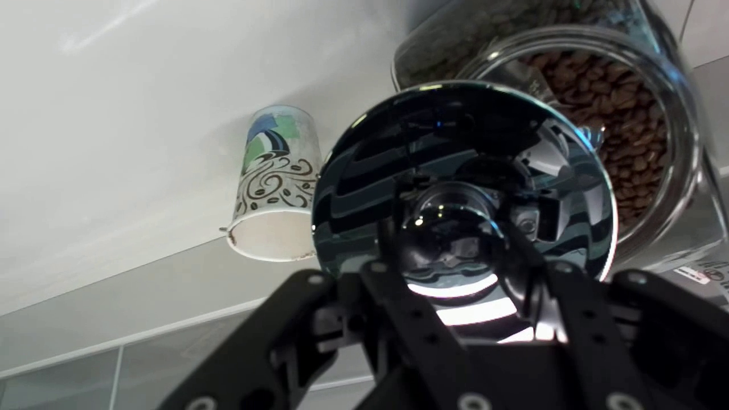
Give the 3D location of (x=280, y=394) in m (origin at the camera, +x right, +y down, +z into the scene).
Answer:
(-0.017, 0.038, 0.083)

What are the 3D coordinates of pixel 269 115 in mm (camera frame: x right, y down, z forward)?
(-83, -78, 356)

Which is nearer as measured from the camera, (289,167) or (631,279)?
(631,279)

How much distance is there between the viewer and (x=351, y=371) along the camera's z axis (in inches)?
16.88

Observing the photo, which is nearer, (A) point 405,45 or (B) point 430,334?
(B) point 430,334

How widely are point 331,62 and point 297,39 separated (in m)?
0.03

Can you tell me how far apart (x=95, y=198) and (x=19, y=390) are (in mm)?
413

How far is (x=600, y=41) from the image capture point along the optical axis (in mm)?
192

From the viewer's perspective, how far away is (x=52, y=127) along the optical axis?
0.35 m

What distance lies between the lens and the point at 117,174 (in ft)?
1.37

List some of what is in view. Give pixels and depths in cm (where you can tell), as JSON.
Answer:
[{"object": "glass container", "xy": [444, 54]}, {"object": "silver lid", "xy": [364, 171], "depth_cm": 18.1}, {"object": "patterned paper cup", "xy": [276, 165], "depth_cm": 32.1}]

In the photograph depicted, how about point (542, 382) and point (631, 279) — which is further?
point (631, 279)

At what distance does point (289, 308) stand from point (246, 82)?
27.2 cm

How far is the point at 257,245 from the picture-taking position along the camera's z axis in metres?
0.35

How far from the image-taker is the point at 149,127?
0.37 metres

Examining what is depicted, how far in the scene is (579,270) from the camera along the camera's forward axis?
12.6 centimetres

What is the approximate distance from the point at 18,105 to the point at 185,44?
0.501 feet

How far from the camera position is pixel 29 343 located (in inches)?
25.69
